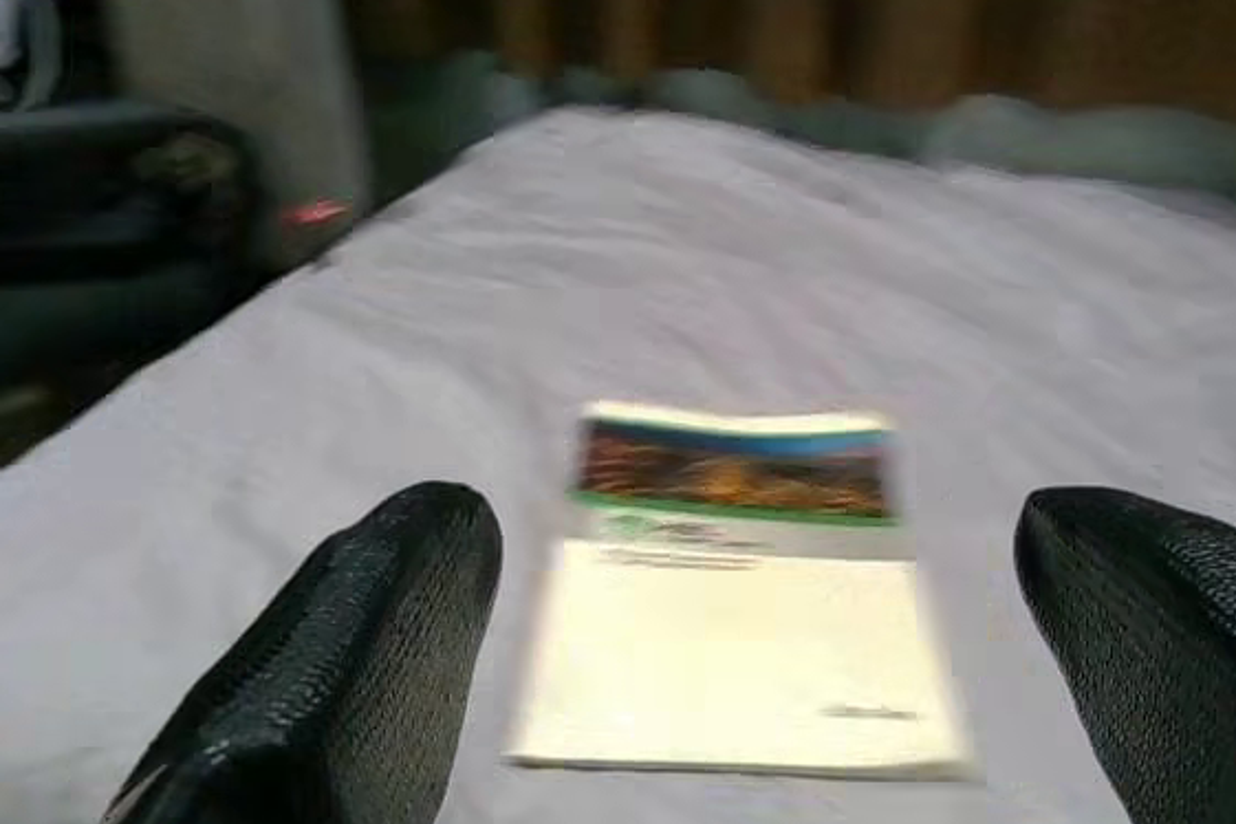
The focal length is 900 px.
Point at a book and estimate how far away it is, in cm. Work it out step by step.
Location: (736, 620)
Endpoints: (547, 583), (921, 597)
Size in the image = √((921 - 547)² + (597 - 583)²) = 374 px
Physical size ≈ 19.3 cm
Distance from the camera = focal length × physical size / size in the image = 900 × 19.3 / 374 = 46.4 cm
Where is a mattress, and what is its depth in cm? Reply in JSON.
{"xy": [864, 256], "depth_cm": 83.0}
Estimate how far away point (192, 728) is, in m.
0.059
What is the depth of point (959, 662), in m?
0.428
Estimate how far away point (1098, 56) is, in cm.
91.8
